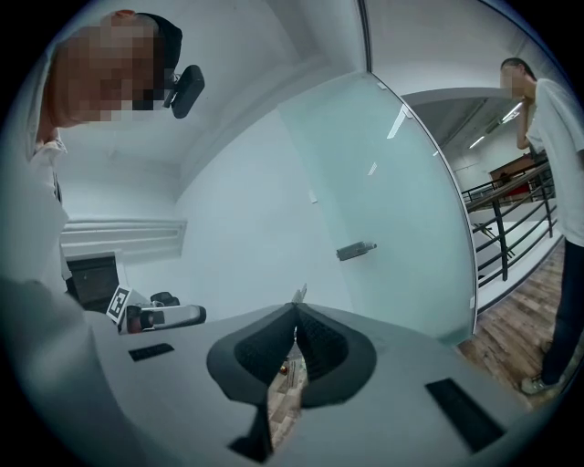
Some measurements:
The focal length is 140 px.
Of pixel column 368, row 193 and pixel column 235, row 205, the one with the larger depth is pixel column 235, row 205.
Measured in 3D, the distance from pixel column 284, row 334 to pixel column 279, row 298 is 105.5 centimeters.
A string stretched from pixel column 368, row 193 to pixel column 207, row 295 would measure 194.7 centimeters.
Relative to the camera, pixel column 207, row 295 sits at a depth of 145.9 centimeters.
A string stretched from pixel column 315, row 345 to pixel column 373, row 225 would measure 82.7 centimeters.
